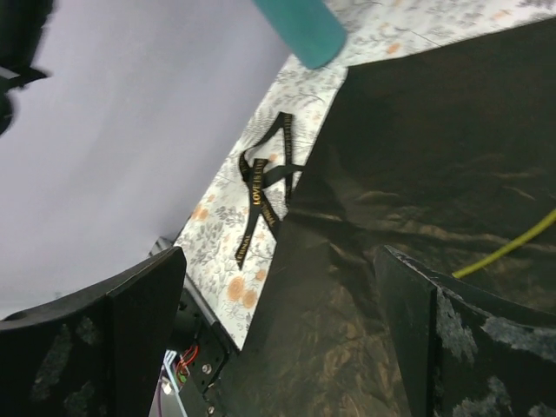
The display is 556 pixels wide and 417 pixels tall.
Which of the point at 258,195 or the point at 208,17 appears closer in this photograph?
the point at 258,195

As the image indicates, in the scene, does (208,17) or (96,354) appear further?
(208,17)

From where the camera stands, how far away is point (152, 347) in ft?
0.370

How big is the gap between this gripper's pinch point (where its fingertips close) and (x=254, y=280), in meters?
0.382

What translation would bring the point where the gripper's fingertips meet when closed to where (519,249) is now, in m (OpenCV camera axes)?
(0.213, 0.014, 0.150)

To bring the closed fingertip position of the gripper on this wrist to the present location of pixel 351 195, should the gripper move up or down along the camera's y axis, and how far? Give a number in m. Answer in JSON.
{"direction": "up", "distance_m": 0.042}

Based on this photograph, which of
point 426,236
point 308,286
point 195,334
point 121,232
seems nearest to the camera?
point 426,236

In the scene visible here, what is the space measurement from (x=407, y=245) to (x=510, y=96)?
195 millimetres

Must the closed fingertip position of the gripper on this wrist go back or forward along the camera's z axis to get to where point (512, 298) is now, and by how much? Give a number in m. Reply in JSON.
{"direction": "forward", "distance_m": 0.139}

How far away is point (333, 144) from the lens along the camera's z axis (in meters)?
0.506

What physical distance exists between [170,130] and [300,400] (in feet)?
1.908

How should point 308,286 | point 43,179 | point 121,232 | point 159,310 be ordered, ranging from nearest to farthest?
point 159,310 → point 308,286 → point 43,179 → point 121,232

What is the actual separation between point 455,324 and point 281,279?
0.396 m

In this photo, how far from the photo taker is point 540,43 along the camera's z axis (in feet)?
1.200

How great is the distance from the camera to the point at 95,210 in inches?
27.82

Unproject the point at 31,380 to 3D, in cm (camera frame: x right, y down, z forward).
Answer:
(-4.5, 3.0, 6.1)

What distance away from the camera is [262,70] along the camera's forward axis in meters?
0.788

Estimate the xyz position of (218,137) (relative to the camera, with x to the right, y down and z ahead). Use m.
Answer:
(-0.146, -0.173, 0.790)

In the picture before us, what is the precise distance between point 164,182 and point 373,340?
578 mm

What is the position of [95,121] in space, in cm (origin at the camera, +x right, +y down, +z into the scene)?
(-35.8, -17.5, 64.8)

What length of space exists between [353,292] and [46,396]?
35.7 cm

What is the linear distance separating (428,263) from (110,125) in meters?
0.623

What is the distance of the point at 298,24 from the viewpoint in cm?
57.0

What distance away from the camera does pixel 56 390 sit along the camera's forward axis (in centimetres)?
6.7

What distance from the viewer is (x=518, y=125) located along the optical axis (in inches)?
13.59

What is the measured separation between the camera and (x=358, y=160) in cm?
46.8
